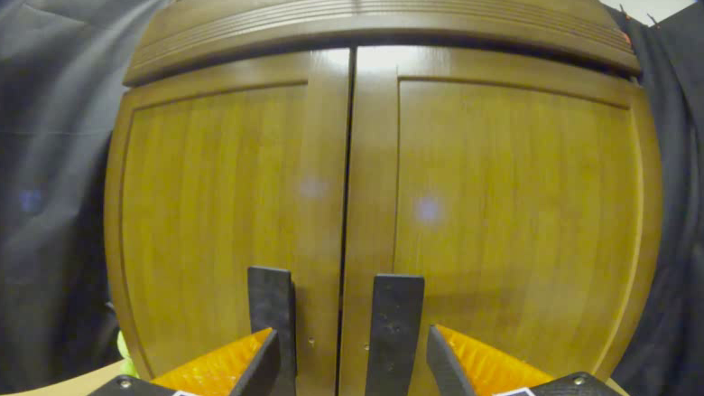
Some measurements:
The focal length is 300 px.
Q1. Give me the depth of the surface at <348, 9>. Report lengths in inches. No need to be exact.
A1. I'd estimate 8in.

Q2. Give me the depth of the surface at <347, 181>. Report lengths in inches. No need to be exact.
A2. I'd estimate 8in.

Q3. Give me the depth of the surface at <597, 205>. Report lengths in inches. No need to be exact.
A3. I'd estimate 6in.

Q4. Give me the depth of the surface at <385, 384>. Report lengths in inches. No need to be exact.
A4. I'd estimate 6in.

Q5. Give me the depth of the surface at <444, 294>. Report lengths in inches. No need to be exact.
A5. I'd estimate 7in.

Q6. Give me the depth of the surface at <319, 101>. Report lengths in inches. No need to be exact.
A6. I'd estimate 8in.

